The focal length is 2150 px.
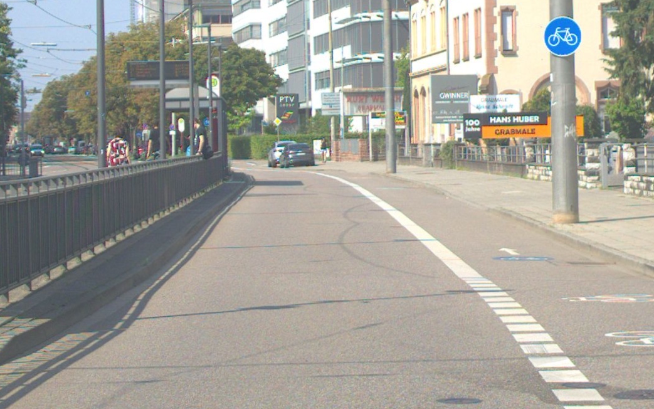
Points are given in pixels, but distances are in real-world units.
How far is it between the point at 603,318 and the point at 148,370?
4.40m

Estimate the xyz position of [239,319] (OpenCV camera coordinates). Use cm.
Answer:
(-70, 91, 1722)

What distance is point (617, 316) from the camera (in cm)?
1660

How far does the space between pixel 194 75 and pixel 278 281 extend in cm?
3158

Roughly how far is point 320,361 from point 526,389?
6.39 feet

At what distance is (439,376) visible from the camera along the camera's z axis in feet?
43.1

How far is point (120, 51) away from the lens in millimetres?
27054

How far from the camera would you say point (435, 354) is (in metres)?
14.3

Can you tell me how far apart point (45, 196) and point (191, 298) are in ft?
6.17

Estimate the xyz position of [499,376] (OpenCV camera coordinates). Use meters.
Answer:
(1.04, 1.03, 13.04)

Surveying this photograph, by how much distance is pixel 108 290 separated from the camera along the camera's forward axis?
19.0m

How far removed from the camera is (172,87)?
173 feet

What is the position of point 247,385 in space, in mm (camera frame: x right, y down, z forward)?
(-470, 1068, 12812)

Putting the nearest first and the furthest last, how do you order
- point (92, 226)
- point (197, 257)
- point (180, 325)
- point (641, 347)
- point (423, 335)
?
point (641, 347)
point (423, 335)
point (180, 325)
point (92, 226)
point (197, 257)

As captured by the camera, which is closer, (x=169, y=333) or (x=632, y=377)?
(x=632, y=377)

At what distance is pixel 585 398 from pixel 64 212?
853cm

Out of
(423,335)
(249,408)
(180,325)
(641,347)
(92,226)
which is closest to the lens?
(249,408)

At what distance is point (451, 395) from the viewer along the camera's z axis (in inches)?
479

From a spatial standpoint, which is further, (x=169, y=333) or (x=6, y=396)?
(x=169, y=333)

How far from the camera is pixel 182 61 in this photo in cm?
5284

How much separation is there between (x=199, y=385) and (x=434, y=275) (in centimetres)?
1052

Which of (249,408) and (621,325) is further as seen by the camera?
(621,325)

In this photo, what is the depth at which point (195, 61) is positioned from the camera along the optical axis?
5282 cm
